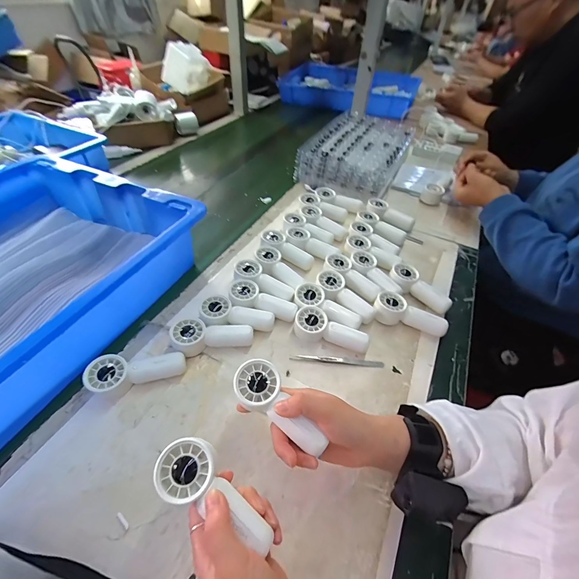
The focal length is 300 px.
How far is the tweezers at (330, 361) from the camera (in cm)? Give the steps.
Edge pixels: (290, 356), (384, 365)
Actual span parallel to the image plane ≈ 13.4 cm
Span in pixels = √((384 − 290)² + (365 − 356)²) = 94 px
Depth = focal length × actual span ÷ span in pixels = 300 × 13.4 ÷ 94 = 42.8 cm
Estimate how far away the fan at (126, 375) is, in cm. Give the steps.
Edge pixels: (82, 375), (185, 372)
Actual span parallel to the image plane ≈ 13.0 cm
Span in pixels = √((185 − 82)² + (375 − 372)²) = 103 px
Depth = focal length × actual span ÷ span in pixels = 300 × 13.0 ÷ 103 = 37.9 cm
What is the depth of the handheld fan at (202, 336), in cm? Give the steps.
Edge pixels: (169, 337), (253, 337)
Actual span parallel to the image plane ≈ 11.8 cm
Span in pixels = 253 − 169 = 84 px
Depth = focal length × actual span ÷ span in pixels = 300 × 11.8 ÷ 84 = 42.1 cm
